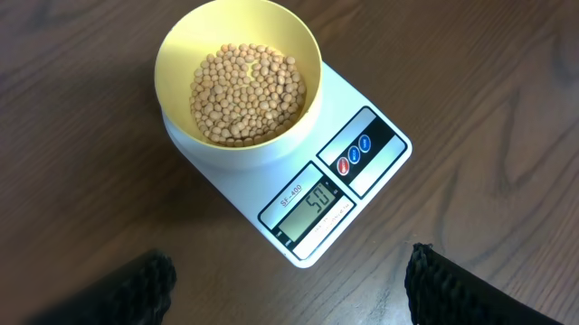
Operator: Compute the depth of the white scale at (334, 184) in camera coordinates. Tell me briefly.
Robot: The white scale at (334, 184) sits about 26cm away.
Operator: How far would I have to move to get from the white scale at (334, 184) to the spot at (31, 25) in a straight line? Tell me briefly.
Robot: Just about 36cm.
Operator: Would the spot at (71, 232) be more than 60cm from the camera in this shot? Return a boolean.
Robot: False
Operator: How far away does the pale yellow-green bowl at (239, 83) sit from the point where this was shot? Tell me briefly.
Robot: Somewhere near 25cm.
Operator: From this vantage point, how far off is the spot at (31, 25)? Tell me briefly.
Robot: Estimated at 31cm.
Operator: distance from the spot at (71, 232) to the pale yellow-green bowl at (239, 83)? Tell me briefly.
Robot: Close to 20cm.
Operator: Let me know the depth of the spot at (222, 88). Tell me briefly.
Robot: Depth: 24cm.
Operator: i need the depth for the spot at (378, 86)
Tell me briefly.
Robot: Around 30cm.
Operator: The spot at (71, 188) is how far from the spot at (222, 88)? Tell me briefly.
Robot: Estimated: 17cm.
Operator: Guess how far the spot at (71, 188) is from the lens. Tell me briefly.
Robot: 27cm from the camera.
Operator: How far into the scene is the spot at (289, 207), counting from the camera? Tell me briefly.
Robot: About 25cm from the camera.
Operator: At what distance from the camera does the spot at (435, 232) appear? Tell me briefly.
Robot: The spot at (435, 232) sits about 27cm away.
